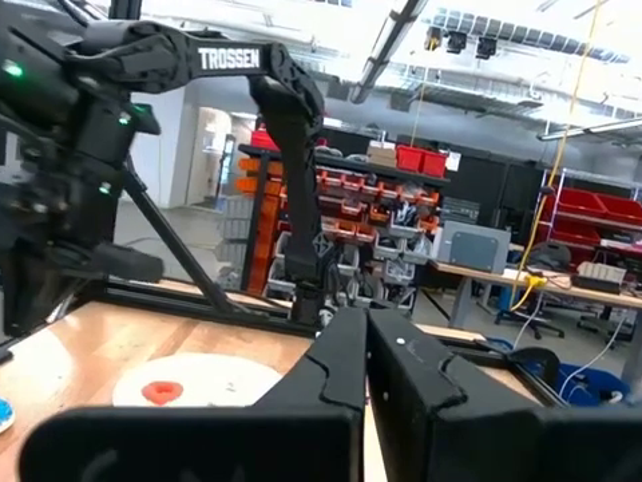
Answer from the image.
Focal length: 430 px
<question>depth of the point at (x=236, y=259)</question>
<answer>The depth is 274.3 cm.</answer>
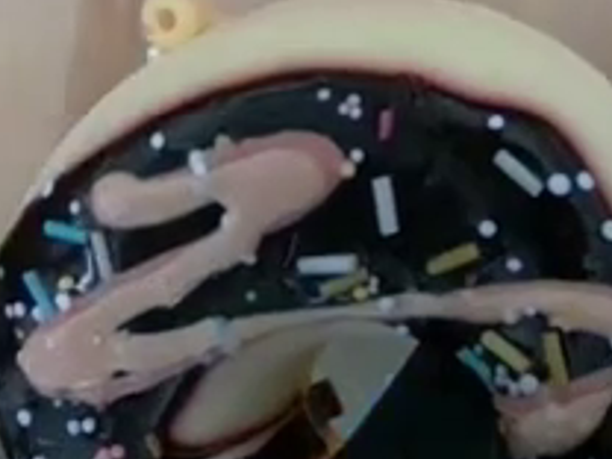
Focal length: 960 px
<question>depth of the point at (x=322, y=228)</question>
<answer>The depth is 8.3 cm.</answer>
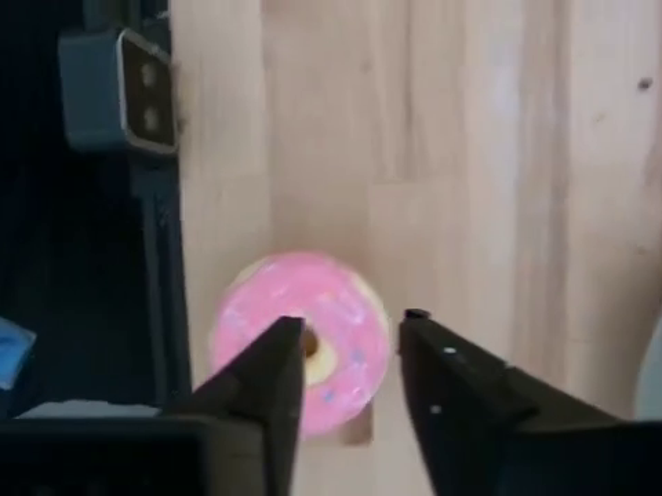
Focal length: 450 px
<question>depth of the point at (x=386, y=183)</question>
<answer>The depth is 21.4 cm.</answer>
